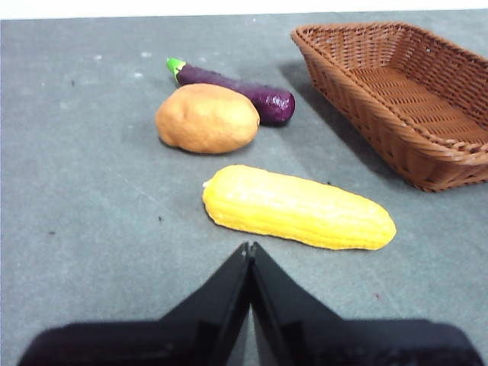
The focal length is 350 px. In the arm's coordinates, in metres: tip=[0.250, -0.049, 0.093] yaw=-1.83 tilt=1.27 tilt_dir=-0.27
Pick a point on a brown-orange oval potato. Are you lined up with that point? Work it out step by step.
Brown-orange oval potato: pixel (207, 118)
Going straight down, the gripper lands at: (240, 361)
Offset right in the picture ≈ -0.033 m
Offset up in the picture ≈ 0.172 m
Picture right, in the arm's axes = (cos(yaw), sin(yaw)) = (cos(-1.83), sin(-1.83)) = (-0.256, -0.967)
Picture up, in the arm's axes = (-sin(yaw), cos(yaw)) = (0.967, -0.256)
Move = offset right · picture right + offset up · picture up = -0.033 · (-0.256, -0.967) + 0.172 · (0.967, -0.256) = (0.175, -0.012) m
New position = tip + move = (0.250, -0.049) + (0.175, -0.012) = (0.425, -0.061) m
Distance to move = √(0.175² + (-0.012)²) = 0.175 m
Lined up (within 0.02 m)? 0.175 ≥ 0.02, so no
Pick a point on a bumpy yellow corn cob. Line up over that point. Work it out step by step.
Bumpy yellow corn cob: pixel (246, 198)
Going straight down, the gripper lands at: (240, 361)
Offset right in the picture ≈ 0.001 m
Offset up in the picture ≈ 0.087 m
Picture right, in the arm's axes = (cos(yaw), sin(yaw)) = (cos(-1.83), sin(-1.83)) = (-0.256, -0.967)
Picture up, in the arm's axes = (-sin(yaw), cos(yaw)) = (0.967, -0.256)
Move = offset right · picture right + offset up · picture up = 0.001 · (-0.256, -0.967) + 0.087 · (0.967, -0.256) = (0.084, -0.023) m
New position = tip + move = (0.250, -0.049) + (0.084, -0.023) = (0.334, -0.072) m
Distance to move = √(0.084² + (-0.023)²) = 0.087 m
Lined up already (within 0.02 m)? 0.087 ≥ 0.02, so no
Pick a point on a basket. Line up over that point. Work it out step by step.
Basket: pixel (409, 88)
Going straight down, the gripper lands at: (240, 361)
Offset right in the picture ≈ 0.208 m
Offset up in the picture ≈ 0.342 m
Picture right, in the arm's axes = (cos(yaw), sin(yaw)) = (cos(-1.83), sin(-1.83)) = (-0.256, -0.967)
Picture up, in the arm's axes = (-sin(yaw), cos(yaw)) = (0.967, -0.256)
Move = offset right · picture right + offset up · picture up = 0.208 · (-0.256, -0.967) + 0.342 · (0.967, -0.256) = (0.277, -0.289) m
New position = tip + move = (0.250, -0.049) + (0.277, -0.289) = (0.527, -0.338) m
Distance to move = √(0.277² + (-0.289)²) = 0.400 m
Lined up already (within 0.02 m)? 0.400 ≥ 0.02, so no
